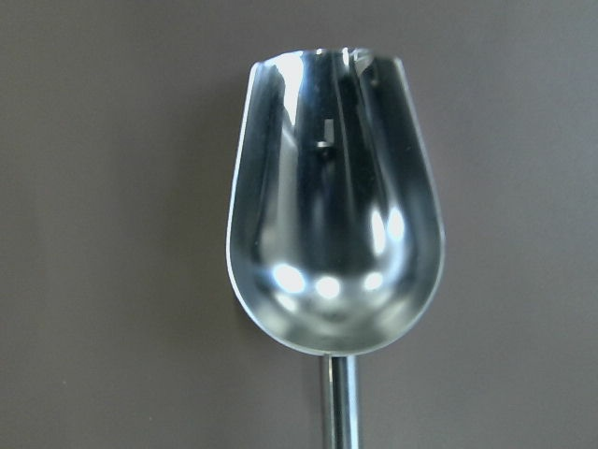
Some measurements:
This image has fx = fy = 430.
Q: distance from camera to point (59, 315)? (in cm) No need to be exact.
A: 26
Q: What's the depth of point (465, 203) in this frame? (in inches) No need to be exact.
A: 9
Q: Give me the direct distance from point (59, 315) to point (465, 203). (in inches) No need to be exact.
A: 10
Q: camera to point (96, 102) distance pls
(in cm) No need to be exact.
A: 24
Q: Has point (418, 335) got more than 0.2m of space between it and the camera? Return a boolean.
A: True
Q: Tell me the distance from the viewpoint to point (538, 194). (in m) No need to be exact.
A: 0.23
